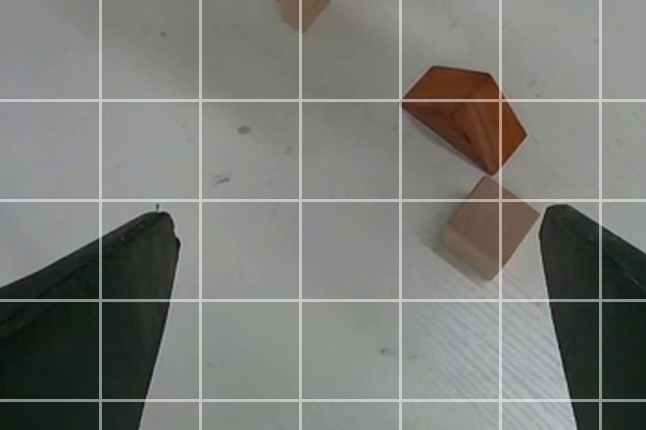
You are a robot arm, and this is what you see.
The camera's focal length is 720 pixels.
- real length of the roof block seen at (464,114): 2.3 inches
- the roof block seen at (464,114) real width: 1.4 inches
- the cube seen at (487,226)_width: 1.2 inches
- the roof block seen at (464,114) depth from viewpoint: 13.0 inches
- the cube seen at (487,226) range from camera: 12.1 inches
